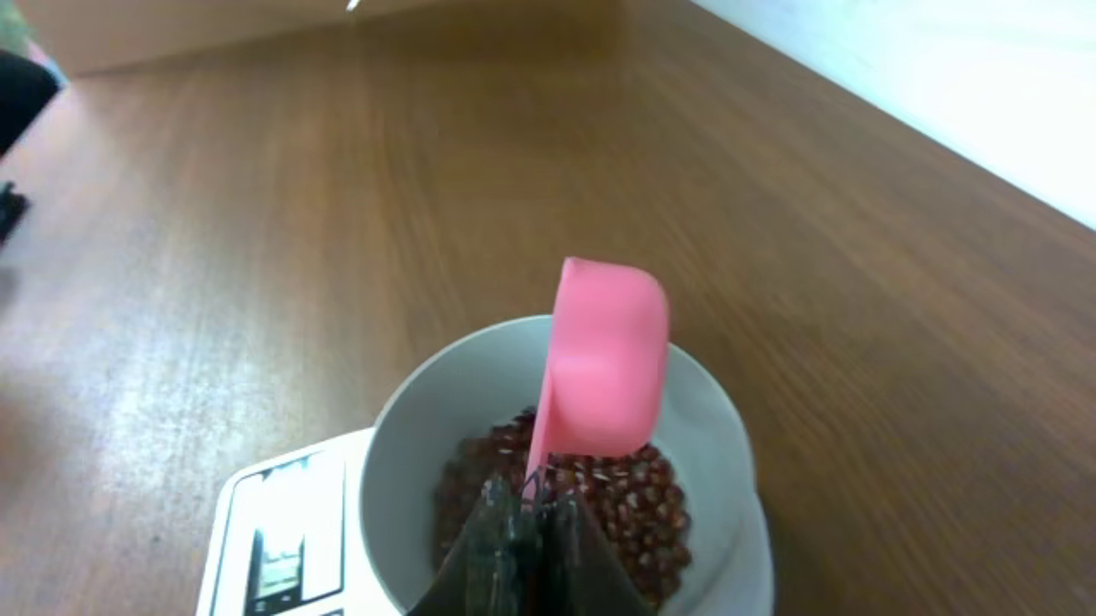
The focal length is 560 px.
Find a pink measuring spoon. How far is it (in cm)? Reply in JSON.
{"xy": [600, 404], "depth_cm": 11.6}
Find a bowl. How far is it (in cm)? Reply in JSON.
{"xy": [473, 385], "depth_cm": 21.4}
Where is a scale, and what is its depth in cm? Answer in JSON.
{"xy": [286, 563], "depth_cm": 22.2}
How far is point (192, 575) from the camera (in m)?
0.243
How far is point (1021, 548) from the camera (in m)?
0.219
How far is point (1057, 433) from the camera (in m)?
0.251
